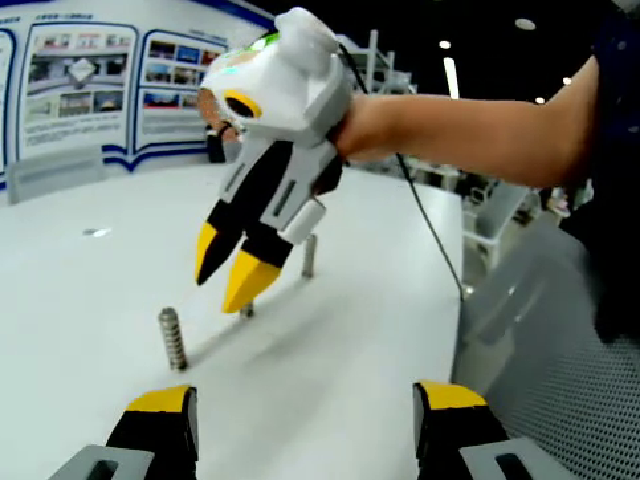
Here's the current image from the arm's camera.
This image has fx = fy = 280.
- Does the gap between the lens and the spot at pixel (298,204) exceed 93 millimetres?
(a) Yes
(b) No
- a
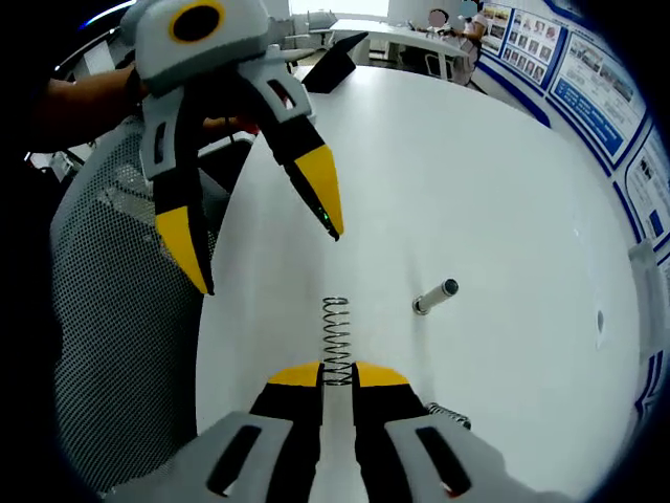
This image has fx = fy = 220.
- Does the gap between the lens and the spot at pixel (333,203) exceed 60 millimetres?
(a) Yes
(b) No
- a
